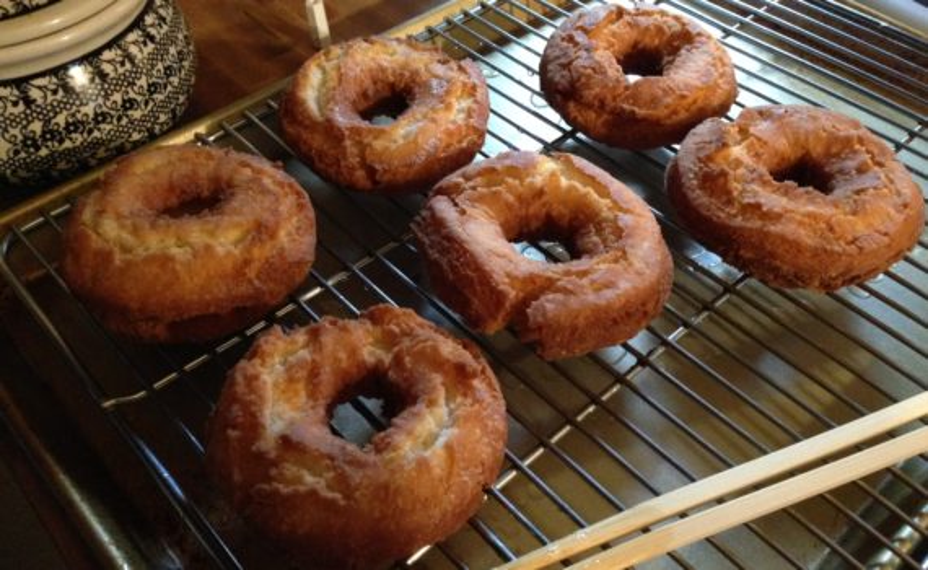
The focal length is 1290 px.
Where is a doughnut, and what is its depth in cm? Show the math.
Pixel: (542, 289)
Endpoints: (419, 214), (669, 289)
Size in pixels = √((669 - 419)² + (289 - 214)²) = 261 px
True size ≈ 8.8 cm
Distance = focal length × true size / size in pixels = 1290 × 8.8 / 261 = 43.5 cm
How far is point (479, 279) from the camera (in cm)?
42.5
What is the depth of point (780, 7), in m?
0.546
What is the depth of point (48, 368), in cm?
43.8
